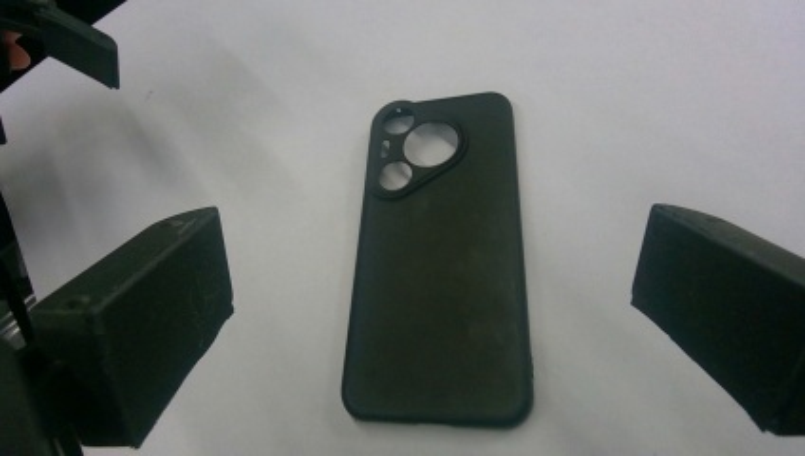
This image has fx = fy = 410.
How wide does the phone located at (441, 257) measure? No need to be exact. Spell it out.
eight centimetres
